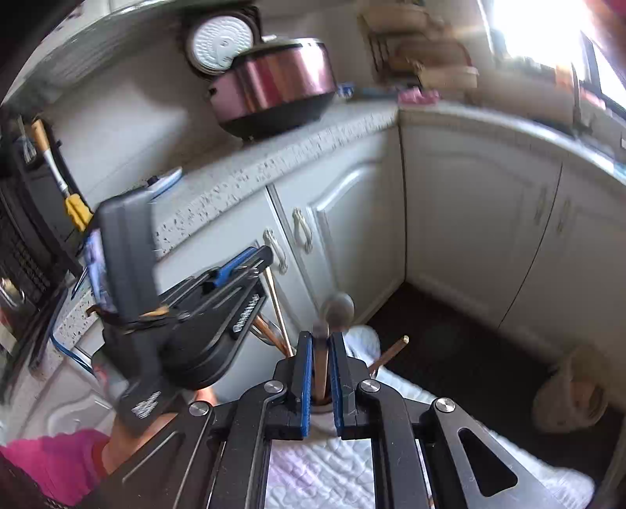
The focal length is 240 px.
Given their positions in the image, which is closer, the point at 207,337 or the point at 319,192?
the point at 207,337

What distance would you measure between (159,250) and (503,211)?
2.458ft

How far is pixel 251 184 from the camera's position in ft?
1.126

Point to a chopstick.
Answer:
[387, 355]

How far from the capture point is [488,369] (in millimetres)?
672

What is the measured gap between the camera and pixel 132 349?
7.8 cm

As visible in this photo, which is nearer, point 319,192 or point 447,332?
point 319,192

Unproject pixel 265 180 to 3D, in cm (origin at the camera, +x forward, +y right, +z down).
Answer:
(35.6, -7.9, -15.4)

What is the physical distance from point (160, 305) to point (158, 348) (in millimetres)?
20

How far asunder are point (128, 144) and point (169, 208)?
1.511 ft

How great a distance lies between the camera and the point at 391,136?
544 millimetres

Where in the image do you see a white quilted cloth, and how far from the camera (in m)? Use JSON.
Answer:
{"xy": [325, 470], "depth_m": 0.245}

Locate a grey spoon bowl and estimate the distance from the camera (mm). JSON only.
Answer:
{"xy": [337, 307], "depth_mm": 246}

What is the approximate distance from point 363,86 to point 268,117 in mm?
702

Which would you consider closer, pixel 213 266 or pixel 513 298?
pixel 213 266

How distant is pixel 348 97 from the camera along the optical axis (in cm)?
70.2

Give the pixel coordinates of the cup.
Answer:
[323, 406]

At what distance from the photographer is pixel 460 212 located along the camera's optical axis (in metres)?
0.592

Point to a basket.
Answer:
(575, 388)

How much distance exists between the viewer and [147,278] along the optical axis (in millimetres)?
88

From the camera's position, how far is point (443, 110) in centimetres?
42.0

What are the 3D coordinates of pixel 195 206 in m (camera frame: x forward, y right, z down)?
(0.298, -0.167, -0.100)

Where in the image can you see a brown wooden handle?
[321, 372]
